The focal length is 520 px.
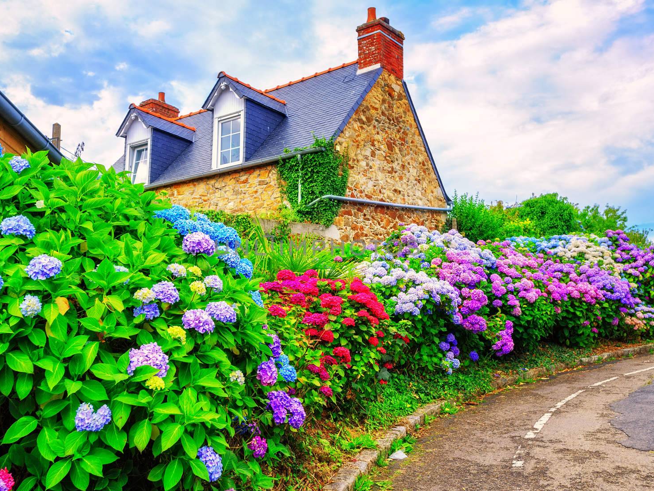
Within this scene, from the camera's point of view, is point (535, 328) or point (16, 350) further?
point (535, 328)

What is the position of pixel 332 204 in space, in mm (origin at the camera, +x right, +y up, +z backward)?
(131, 1023, -12959)

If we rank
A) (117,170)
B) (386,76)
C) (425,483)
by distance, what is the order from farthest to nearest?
(117,170), (386,76), (425,483)

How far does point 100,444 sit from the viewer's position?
2.21 m

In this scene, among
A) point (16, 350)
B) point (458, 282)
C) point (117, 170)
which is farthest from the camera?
point (117, 170)

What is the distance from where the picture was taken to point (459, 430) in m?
5.51

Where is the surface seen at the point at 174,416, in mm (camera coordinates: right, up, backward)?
(-687, -767, -2314)

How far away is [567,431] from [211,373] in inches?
169

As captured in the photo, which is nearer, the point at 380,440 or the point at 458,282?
the point at 380,440

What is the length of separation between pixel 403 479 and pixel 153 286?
2749 millimetres

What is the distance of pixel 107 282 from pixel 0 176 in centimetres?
103

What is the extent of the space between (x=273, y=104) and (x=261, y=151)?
6.21ft

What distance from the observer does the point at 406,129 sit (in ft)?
51.9

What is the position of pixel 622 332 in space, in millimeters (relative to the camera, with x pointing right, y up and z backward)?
(6554, -1922, -11640)

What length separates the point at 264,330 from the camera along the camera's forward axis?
3.17 meters

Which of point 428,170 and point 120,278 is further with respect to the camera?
point 428,170

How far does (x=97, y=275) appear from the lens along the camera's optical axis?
2.48m

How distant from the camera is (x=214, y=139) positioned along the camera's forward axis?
15.2m

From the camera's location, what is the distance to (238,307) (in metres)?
2.88

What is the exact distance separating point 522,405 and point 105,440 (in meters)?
5.66

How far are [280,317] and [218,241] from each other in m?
1.10

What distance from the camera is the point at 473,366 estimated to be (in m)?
7.62

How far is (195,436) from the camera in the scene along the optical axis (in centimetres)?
229
